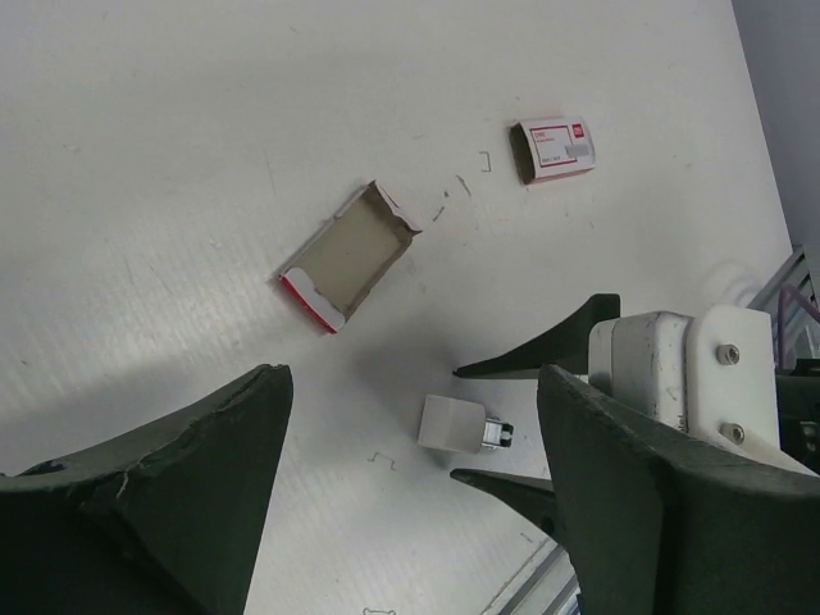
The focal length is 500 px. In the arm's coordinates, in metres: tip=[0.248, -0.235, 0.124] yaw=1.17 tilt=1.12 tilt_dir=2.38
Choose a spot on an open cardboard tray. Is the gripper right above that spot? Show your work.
Open cardboard tray: pixel (349, 247)
Spot straight below the gripper: (280, 374)
Offset right in the image ≈ 0.033 m
Offset up in the image ≈ 0.065 m
Image right, in the arm's axes = (cos(yaw), sin(yaw)) = (cos(1.17), sin(1.17)) = (0.390, 0.921)
Image up, in the arm's axes = (-sin(yaw), cos(yaw)) = (-0.921, 0.390)
Move = offset right × image right + offset up × image up = 0.033 × (0.390, 0.921) + 0.065 × (-0.921, 0.390) = (-0.047, 0.056) m
Goal = tip + move = (0.248, -0.235) + (-0.047, 0.056) = (0.201, -0.179) m
Length of the move = √((-0.047)² + 0.056²) = 0.073 m
Lined up (within 0.02 m)? 0.073 ≥ 0.02, so no
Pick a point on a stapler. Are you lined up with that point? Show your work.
Stapler: pixel (459, 424)
Spot straight below the gripper: (280, 374)
Offset right in the image ≈ 0.096 m
Offset up in the image ≈ -0.027 m
Image right, in the arm's axes = (cos(yaw), sin(yaw)) = (cos(1.17), sin(1.17)) = (0.390, 0.921)
Image up, in the arm's axes = (-sin(yaw), cos(yaw)) = (-0.921, 0.390)
Move = offset right × image right + offset up × image up = 0.096 × (0.390, 0.921) + (-0.027) × (-0.921, 0.390) = (0.062, 0.078) m
Goal = tip + move = (0.248, -0.235) + (0.062, 0.078) = (0.310, -0.157) m
Length of the move = √(0.062² + 0.078²) = 0.100 m
Lined up (within 0.02 m)? 0.100 ≥ 0.02, so no
